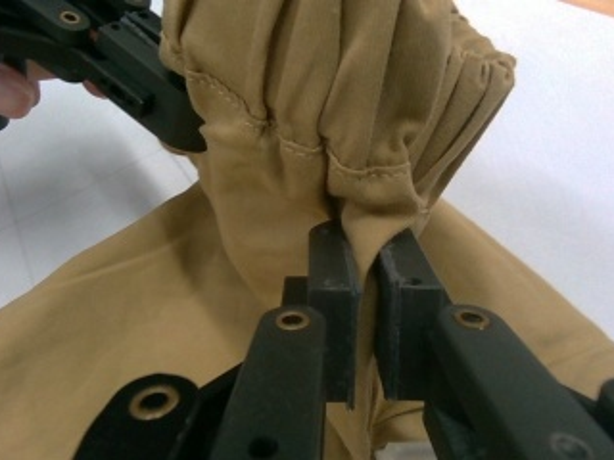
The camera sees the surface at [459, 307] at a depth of 0.072 meters.
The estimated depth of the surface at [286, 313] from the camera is 0.071 meters.
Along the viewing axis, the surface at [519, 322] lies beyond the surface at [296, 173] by 0.053 meters.
